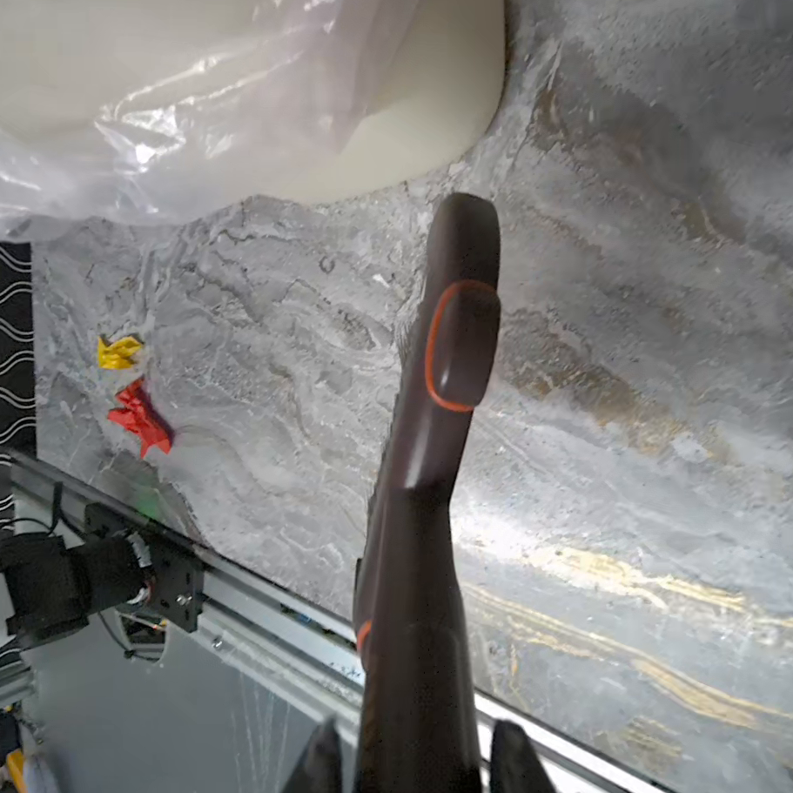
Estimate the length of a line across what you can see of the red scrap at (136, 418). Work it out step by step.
True size ≈ 6.2 cm
Opposite edges: (122, 391), (151, 447)
Apparent size = √((151 − 122)² + (447 − 391)²) = 63 px
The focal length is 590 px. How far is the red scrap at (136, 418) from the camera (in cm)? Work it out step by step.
Depth = focal length × true size ÷ apparent size = 590 × 6.2 ÷ 63 = 58.1 cm
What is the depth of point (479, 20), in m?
0.284
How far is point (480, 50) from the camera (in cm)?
29.2
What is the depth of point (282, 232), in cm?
44.7
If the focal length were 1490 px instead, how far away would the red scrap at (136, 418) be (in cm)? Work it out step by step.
Depth = focal length × true size ÷ apparent size = 1490 × 6.2 ÷ 63 = 146.6 cm
